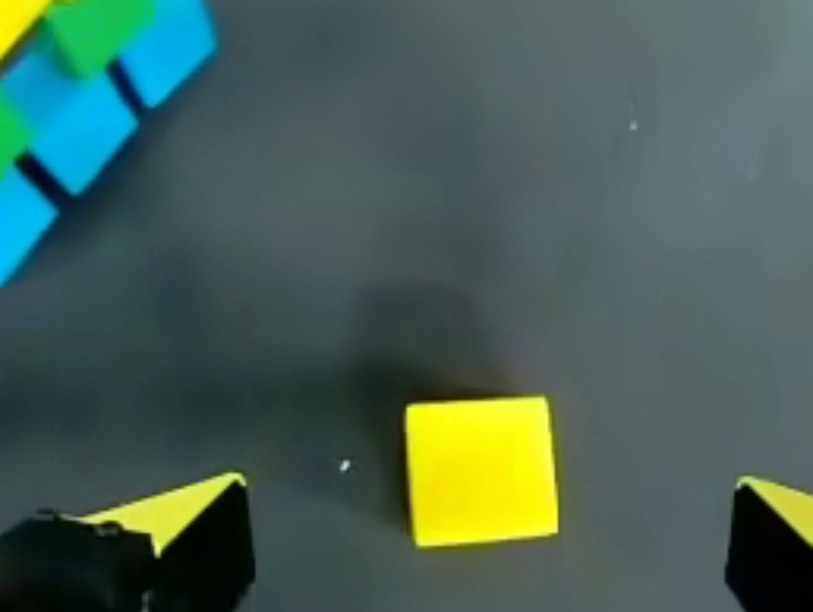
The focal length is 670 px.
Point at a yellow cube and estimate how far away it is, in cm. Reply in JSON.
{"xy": [480, 452], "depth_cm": 13.3}
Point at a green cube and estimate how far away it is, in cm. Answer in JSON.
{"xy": [89, 26], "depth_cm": 13.9}
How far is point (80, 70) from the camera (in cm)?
14.5
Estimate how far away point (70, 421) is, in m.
0.148
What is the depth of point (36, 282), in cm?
15.9
